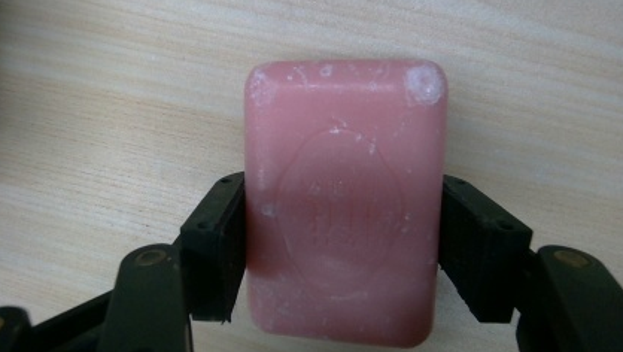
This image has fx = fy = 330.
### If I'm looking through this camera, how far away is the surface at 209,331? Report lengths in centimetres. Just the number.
12.8

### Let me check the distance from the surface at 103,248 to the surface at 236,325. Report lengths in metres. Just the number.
0.062

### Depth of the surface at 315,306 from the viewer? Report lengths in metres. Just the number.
0.084

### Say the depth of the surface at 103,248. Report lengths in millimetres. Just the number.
130

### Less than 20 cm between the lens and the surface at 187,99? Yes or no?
Yes.

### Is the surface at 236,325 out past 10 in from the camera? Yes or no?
No.

